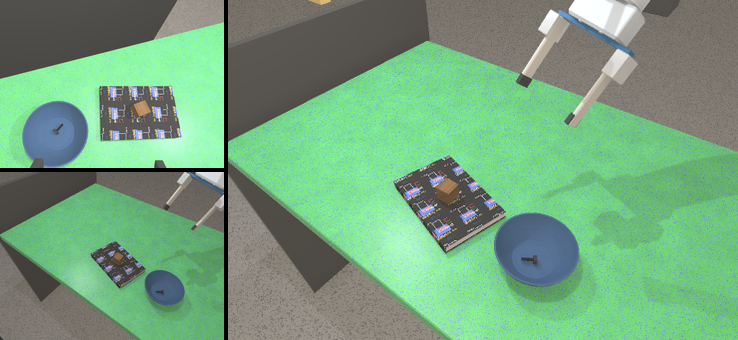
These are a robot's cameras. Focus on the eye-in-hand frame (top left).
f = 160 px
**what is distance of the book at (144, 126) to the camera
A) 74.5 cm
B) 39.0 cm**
B)

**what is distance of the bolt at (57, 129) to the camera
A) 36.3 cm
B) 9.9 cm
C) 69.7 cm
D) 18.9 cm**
A)

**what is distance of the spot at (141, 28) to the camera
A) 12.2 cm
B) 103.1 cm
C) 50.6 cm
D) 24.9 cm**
B)

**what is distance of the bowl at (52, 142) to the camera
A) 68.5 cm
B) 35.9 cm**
B)

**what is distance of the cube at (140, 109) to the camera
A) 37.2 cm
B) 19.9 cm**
A)

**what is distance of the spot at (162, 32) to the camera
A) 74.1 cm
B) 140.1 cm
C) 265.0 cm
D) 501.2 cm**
B)

